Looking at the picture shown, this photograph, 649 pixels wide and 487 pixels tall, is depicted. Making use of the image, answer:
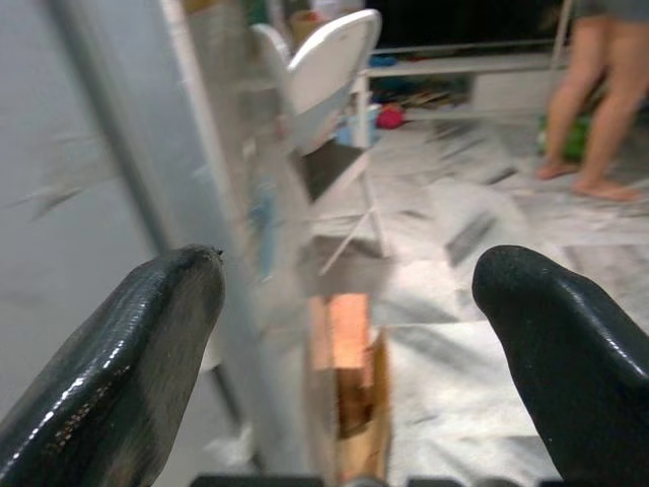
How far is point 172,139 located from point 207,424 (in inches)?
8.50

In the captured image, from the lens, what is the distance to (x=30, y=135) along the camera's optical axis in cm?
16.9

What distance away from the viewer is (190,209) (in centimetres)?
19.7

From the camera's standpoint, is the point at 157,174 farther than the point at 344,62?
No

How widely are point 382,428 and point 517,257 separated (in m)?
0.822

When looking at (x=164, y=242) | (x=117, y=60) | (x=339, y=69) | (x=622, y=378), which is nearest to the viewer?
(x=622, y=378)

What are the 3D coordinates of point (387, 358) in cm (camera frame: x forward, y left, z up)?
(101.0, -14.7, -27.8)

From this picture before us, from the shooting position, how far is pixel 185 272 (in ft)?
0.266

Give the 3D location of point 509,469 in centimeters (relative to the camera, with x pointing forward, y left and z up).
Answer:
(79.5, -35.2, -43.3)

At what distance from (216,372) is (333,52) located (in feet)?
2.346

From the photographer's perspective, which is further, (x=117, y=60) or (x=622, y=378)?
(x=117, y=60)

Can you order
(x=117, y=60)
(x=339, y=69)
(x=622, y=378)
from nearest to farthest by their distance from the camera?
1. (x=622, y=378)
2. (x=117, y=60)
3. (x=339, y=69)

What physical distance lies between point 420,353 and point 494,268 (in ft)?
3.188

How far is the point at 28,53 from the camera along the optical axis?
151mm

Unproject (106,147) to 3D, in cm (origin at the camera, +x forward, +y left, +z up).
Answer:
(17.3, 9.3, 4.1)

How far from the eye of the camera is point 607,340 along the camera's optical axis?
0.208ft

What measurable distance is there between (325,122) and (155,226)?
0.878 metres

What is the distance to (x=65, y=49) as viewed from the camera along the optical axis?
0.495ft

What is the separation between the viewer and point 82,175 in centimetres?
18.0

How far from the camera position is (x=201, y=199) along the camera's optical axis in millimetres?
196

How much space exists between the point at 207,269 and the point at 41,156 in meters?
0.131

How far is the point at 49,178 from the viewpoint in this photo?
0.591 feet

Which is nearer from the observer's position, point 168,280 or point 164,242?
point 168,280
